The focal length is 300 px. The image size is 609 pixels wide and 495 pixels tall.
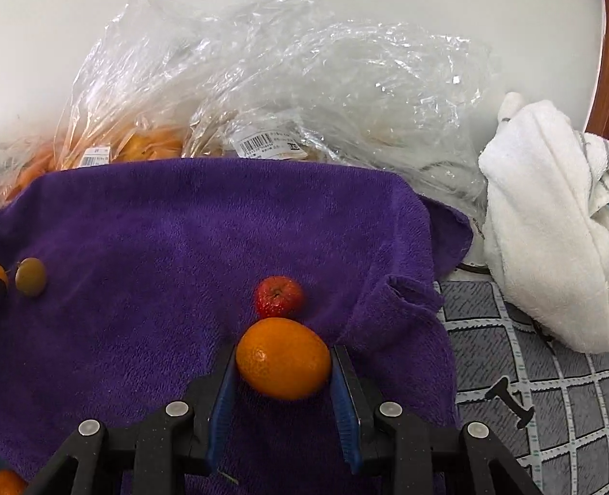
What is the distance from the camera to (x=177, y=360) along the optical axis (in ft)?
0.40

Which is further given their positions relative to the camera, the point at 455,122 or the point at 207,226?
the point at 455,122

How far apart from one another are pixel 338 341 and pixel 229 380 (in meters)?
0.06

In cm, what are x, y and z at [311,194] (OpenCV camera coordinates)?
(0.5, -3.4, 18.6)

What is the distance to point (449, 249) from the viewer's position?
0.17 m

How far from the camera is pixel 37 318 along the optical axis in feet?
0.42

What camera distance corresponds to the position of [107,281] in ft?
0.51

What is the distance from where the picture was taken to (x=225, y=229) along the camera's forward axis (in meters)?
0.19

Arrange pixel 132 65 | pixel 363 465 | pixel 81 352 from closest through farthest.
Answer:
pixel 363 465 < pixel 81 352 < pixel 132 65

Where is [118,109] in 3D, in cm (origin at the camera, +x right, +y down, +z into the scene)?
(-19.1, -15.2, 24.6)

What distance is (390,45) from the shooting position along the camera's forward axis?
18.8cm

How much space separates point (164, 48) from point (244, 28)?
0.08 metres

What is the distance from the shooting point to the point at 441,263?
16.8 centimetres

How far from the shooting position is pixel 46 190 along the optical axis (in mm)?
198

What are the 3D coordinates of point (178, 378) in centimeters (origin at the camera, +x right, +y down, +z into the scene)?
(-5.6, 5.8, 11.5)

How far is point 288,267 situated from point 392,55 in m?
0.19

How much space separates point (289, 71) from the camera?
22.9 cm

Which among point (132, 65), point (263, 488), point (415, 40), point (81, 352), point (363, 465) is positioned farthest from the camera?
point (132, 65)

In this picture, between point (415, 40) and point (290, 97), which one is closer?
point (415, 40)

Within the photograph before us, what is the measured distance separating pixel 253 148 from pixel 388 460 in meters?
0.21

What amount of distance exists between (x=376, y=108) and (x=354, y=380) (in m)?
0.23

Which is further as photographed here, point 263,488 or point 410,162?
point 410,162

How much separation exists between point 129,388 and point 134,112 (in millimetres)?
268
